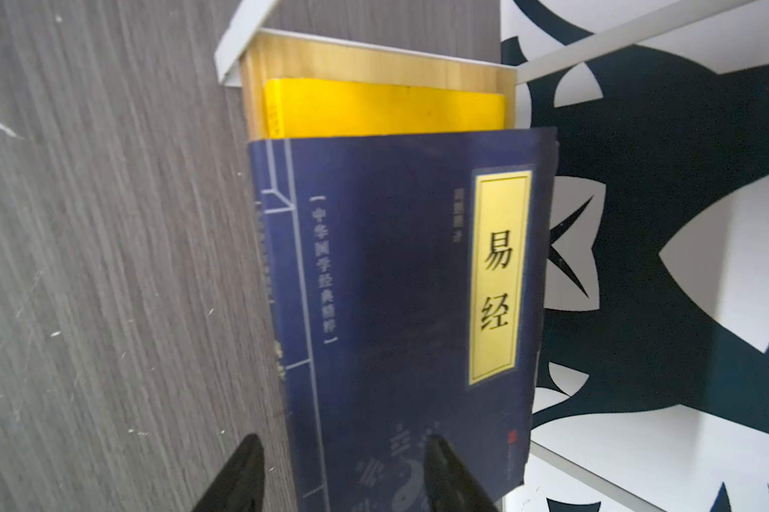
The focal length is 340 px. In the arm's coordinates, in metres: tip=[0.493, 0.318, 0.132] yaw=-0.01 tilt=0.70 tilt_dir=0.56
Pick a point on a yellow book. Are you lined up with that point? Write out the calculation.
Yellow book: pixel (384, 107)
Going straight down, the gripper lands at: (297, 406)
Gap right in the picture ≈ 0.060 m
Gap up in the picture ≈ 0.111 m
Picture right, in the arm's axes = (cos(yaw), sin(yaw)) = (cos(-0.01), sin(-0.01)) = (1.000, -0.010)
Picture up, in the arm's axes = (-sin(yaw), cos(yaw)) = (0.010, 1.000)
Move = gap right · picture right + gap up · picture up = 0.060 · (1.000, -0.010) + 0.111 · (0.010, 1.000) = (0.061, 0.110) m
New position = tip + move = (0.493, 0.318) + (0.061, 0.110) = (0.554, 0.428) m
Distance to move = √(0.061² + 0.110²) = 0.126 m
Lined up (within 0.02 m)? 0.126 ≥ 0.02, so no
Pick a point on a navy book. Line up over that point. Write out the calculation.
Navy book: pixel (384, 294)
Going straight down, the gripper lands at: (297, 406)
Gap right in the picture ≈ 0.035 m
Gap up in the picture ≈ 0.034 m
Picture right, in the arm's axes = (cos(yaw), sin(yaw)) = (cos(-0.01), sin(-0.01)) = (1.000, -0.010)
Picture up, in the arm's axes = (-sin(yaw), cos(yaw)) = (0.010, 1.000)
Move = gap right · picture right + gap up · picture up = 0.035 · (1.000, -0.010) + 0.034 · (0.010, 1.000) = (0.035, 0.034) m
New position = tip + move = (0.493, 0.318) + (0.035, 0.034) = (0.528, 0.352) m
Distance to move = √(0.035² + 0.034²) = 0.049 m
Lined up before the move (within 0.02 m)? 0.049 ≥ 0.02, so no
